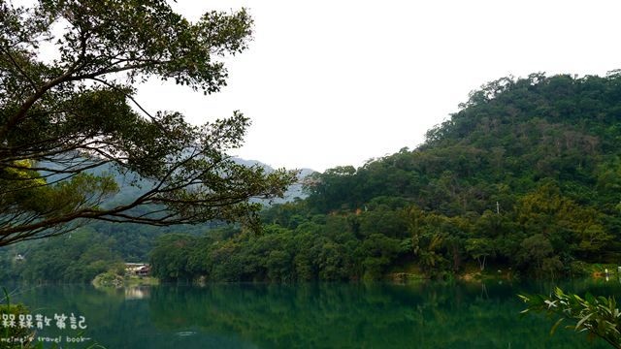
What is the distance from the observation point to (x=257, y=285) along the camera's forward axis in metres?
42.7

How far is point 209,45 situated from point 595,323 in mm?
4307

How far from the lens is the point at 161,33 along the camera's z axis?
454cm

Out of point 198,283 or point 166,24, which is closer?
point 166,24

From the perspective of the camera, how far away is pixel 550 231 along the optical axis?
32375mm

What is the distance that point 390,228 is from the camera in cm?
3966

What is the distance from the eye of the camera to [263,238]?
148ft

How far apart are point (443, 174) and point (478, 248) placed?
59.7 ft

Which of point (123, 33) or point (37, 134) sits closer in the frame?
point (123, 33)

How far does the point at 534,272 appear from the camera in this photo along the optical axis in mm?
32719

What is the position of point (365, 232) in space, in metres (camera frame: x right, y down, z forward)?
(4.64, 4.89, 40.53)

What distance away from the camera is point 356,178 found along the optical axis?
54281 millimetres

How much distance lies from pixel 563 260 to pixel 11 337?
33.7 metres

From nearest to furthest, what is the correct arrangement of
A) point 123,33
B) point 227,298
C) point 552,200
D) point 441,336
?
point 123,33, point 441,336, point 227,298, point 552,200

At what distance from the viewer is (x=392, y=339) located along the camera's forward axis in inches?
576

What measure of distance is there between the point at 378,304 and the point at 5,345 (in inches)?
791

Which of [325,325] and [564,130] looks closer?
[325,325]

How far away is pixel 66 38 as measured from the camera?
4.63 metres

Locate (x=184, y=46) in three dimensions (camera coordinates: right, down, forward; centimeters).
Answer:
(-122, -125, 465)

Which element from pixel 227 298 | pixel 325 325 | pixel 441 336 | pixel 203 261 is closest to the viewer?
pixel 441 336

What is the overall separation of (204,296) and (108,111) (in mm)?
29802

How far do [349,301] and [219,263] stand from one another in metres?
24.2

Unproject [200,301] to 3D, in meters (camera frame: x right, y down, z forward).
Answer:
(-6.72, 7.79, 29.20)
